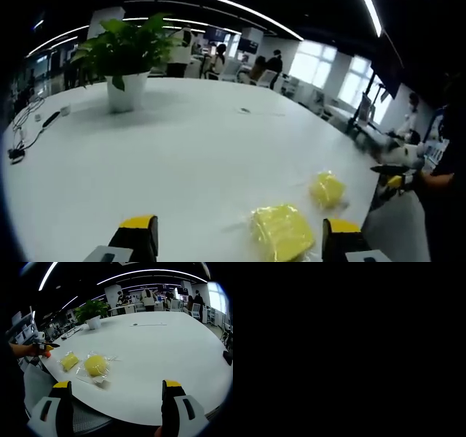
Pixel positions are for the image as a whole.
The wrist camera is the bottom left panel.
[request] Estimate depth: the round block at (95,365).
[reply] 9.6 in
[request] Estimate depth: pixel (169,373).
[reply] 7.1 in
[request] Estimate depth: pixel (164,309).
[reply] 89.9 in
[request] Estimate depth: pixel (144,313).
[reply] 34.1 in
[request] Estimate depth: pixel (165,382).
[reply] 3.2 in
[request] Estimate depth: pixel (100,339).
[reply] 20.3 in
